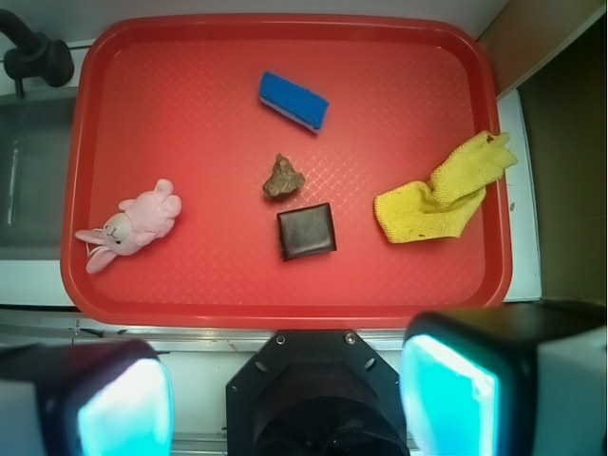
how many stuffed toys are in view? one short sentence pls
There is one stuffed toy in view.
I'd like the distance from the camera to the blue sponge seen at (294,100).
308 mm
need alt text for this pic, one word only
Tray
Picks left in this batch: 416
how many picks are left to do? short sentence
There are 416 picks left in this batch.
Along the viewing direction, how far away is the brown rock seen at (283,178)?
295 mm
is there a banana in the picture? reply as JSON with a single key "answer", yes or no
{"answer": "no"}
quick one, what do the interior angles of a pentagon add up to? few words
540 degrees
